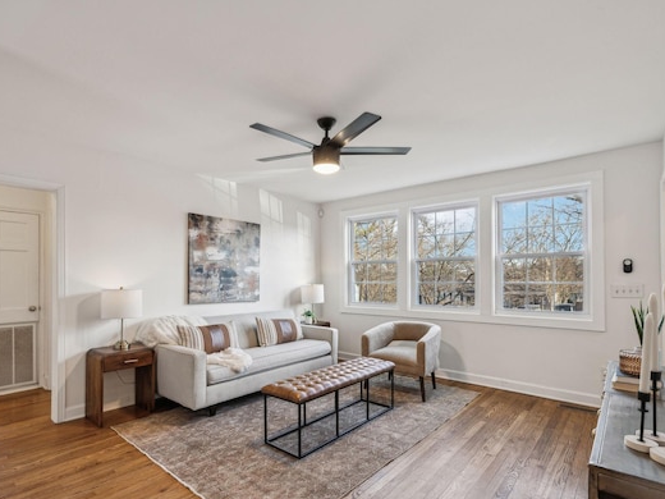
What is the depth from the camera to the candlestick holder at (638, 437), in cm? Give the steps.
Opposite edges: (638, 392), (648, 453)
Real size across the view ≈ 21.3 cm
Size in the image = √((648 − 638)² + (453 − 392)²) = 62 px
Focal length ≈ 380 px
Distance from the camera = focal length × real size / size in the image = 380 × 21.3 / 62 = 130.5 cm
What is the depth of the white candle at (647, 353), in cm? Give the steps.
Opposite edges: (648, 313), (644, 393)
Real size across the view ≈ 28.5 cm
Size in the image = √((648 − 644)² + (393 − 313)²) = 80 px
Distance from the camera = focal length × real size / size in the image = 380 × 28.5 / 80 = 135.4 cm
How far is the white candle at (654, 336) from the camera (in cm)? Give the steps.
Opposite edges: (653, 292), (657, 370)
Real size across the view ≈ 28.6 cm
Size in the image = √((657 − 653)² + (370 − 292)²) = 78 px
Distance from the camera = focal length × real size / size in the image = 380 × 28.6 / 78 = 139.3 cm
